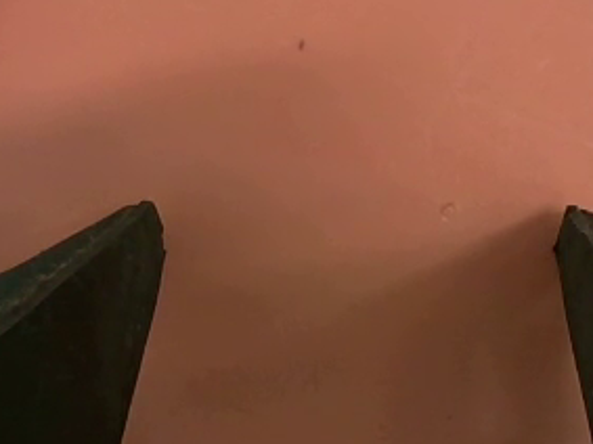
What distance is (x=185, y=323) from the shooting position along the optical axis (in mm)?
160

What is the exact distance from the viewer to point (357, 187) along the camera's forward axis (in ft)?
0.508

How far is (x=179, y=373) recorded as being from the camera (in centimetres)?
16.1

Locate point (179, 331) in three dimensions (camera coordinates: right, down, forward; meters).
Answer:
(-0.021, 0.020, 0.161)

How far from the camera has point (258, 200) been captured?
0.157 m

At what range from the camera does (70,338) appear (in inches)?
4.64

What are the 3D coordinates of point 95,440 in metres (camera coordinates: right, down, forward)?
(-0.029, 0.032, 0.129)

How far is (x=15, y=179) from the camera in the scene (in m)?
0.163

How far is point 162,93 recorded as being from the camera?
0.158m

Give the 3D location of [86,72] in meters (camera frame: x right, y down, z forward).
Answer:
(-0.040, -0.029, 0.159)

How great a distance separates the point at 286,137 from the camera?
15.6cm

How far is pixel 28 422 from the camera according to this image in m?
0.107
